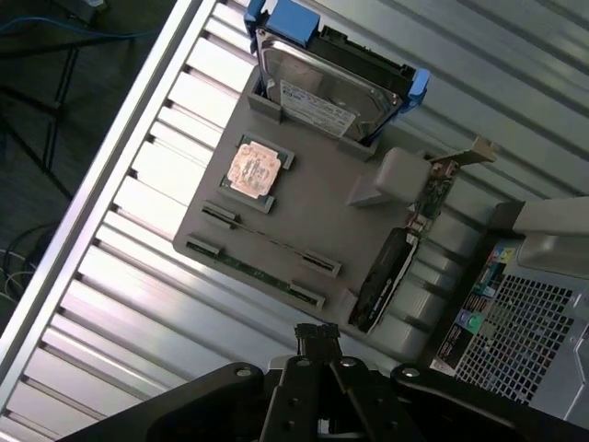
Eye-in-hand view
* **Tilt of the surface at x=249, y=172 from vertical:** 89°
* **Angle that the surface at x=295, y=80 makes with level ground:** 89°
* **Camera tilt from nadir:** 1°
